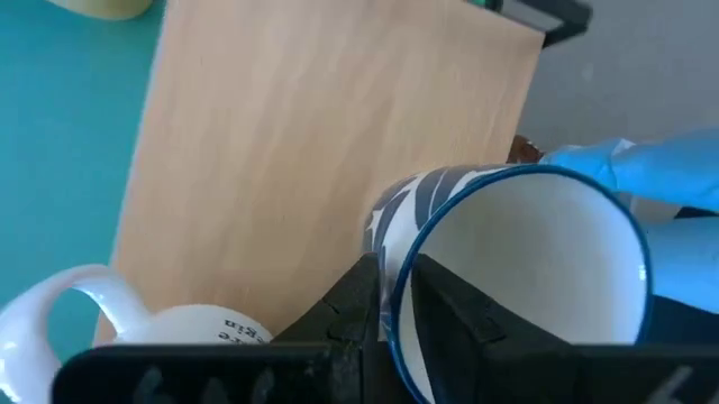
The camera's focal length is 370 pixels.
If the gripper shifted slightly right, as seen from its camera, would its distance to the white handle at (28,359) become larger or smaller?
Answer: Larger.
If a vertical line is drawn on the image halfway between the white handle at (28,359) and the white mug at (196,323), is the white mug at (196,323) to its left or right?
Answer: Right.
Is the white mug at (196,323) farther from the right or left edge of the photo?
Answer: Right.
